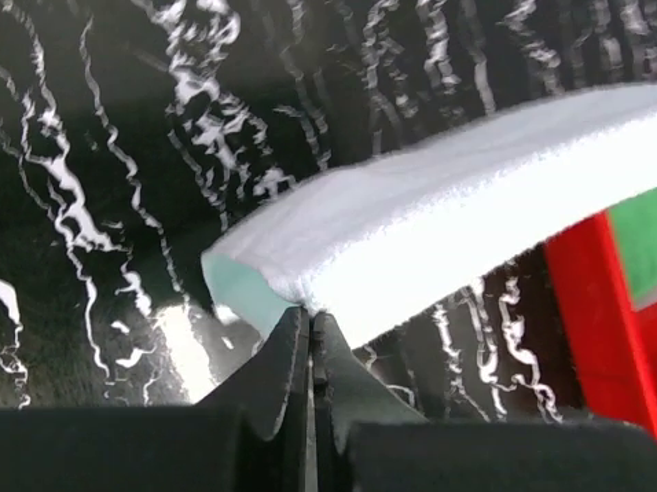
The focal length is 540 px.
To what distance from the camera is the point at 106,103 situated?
333 millimetres

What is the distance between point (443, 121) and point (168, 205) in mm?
243

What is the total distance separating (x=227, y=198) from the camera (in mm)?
365

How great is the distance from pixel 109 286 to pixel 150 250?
0.033m

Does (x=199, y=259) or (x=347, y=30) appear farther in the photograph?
(x=347, y=30)

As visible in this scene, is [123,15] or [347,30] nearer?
[123,15]

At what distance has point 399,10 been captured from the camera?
447 mm

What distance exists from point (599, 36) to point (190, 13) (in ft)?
1.425

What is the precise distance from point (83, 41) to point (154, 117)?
0.061 metres

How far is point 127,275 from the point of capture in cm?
33.0

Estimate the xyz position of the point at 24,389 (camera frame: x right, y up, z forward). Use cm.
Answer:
(-17.4, -8.2, 29.9)

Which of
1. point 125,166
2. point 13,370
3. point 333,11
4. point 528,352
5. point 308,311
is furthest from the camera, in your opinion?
point 528,352

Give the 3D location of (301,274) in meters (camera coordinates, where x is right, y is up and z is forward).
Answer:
(-0.008, -0.008, 0.157)

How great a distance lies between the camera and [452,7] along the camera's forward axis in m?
0.475

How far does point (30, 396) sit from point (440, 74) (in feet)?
1.275

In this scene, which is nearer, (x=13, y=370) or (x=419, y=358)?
(x=13, y=370)

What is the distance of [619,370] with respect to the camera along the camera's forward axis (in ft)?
1.487

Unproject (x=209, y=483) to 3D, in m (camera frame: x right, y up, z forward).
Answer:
(-0.008, -0.016, 0.035)

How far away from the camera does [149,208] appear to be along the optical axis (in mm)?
340

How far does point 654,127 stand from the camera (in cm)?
20.8

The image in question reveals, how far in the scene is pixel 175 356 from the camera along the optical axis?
0.339 meters

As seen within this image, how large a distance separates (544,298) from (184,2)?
0.390 metres

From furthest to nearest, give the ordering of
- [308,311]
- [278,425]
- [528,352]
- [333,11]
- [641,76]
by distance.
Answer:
[641,76]
[528,352]
[333,11]
[308,311]
[278,425]
